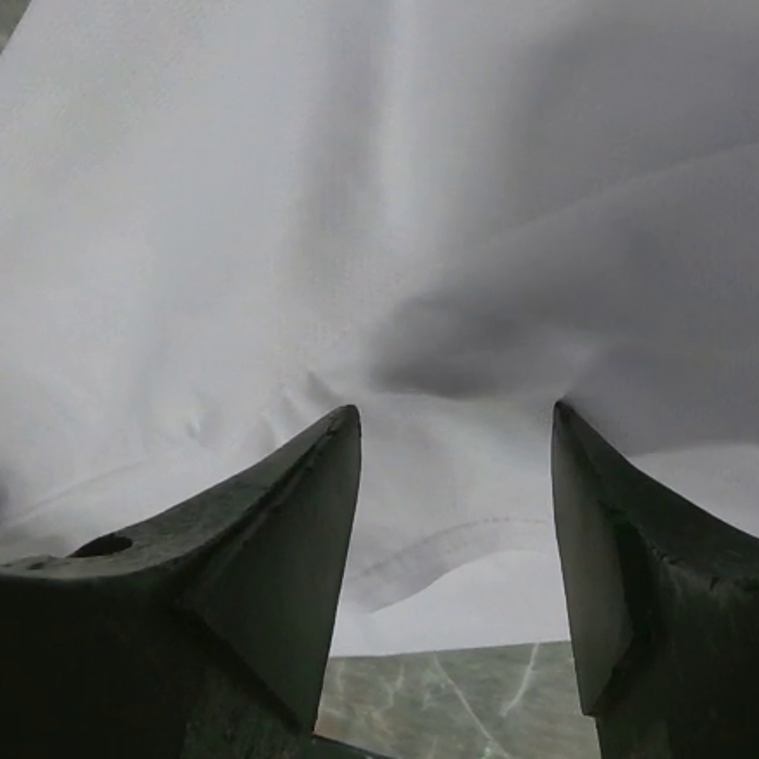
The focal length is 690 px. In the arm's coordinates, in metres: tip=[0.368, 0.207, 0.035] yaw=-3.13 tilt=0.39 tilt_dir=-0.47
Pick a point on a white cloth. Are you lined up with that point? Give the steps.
White cloth: at (678, 178)
Going straight down, the gripper lands at: (478, 376)
Error right in the image ≈ 0.036 m
Error up in the image ≈ 0.055 m
Image right, in the arm's axes = (cos(yaw), sin(yaw)) = (cos(-3.13), sin(-3.13)) = (-1.000, -0.012)
Image up, in the arm's axes = (-sin(yaw), cos(yaw)) = (0.012, -1.000)
Move = error right × image right + error up × image up = 0.036 × (-1.000, -0.012) + 0.055 × (0.012, -1.000) = (-0.035, -0.055) m
Goal = tip + move = (0.368, 0.207) + (-0.035, -0.055) = (0.333, 0.152) m
Distance to move = √((-0.035)² + (-0.055)²) = 0.065 m
Lined up (within 0.02 m)? 0.065 ≥ 0.02, so no
